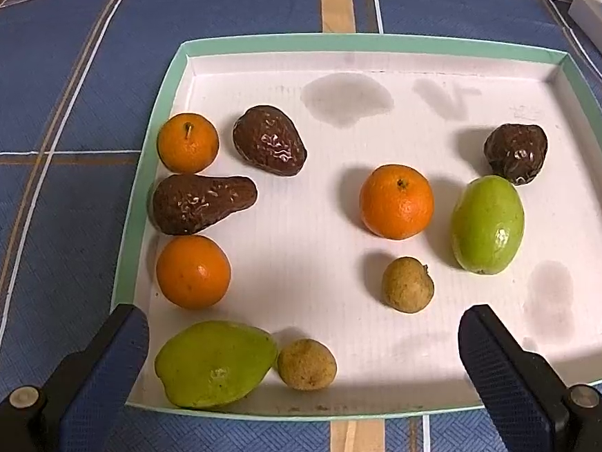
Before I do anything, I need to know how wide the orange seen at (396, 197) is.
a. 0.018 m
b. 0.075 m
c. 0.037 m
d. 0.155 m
c

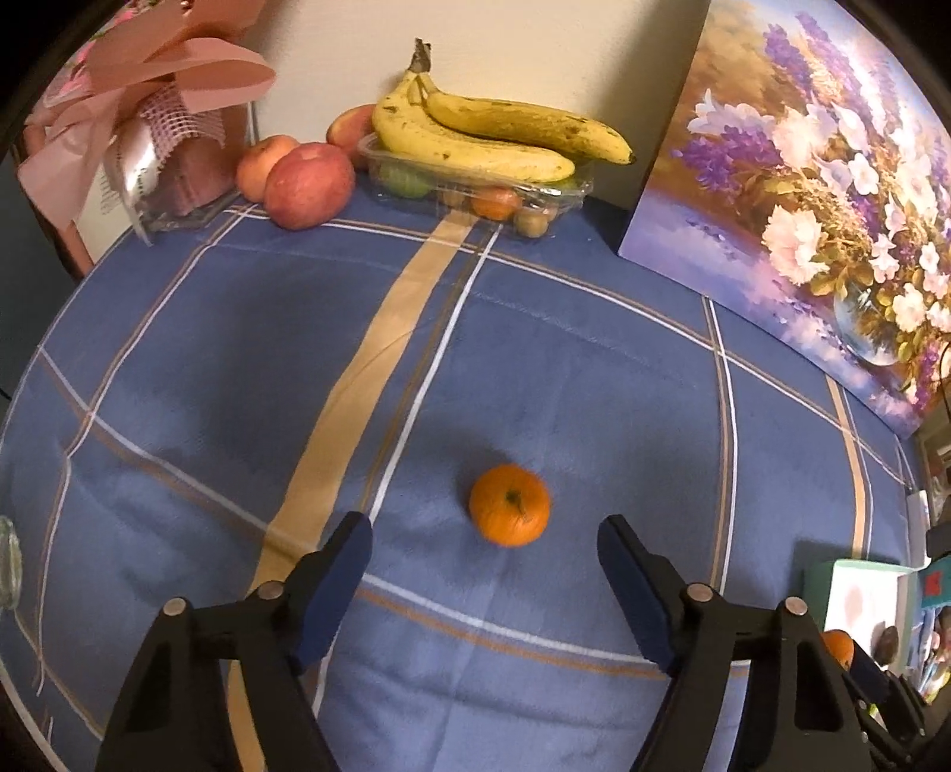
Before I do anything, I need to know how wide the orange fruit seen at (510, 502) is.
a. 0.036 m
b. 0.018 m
a

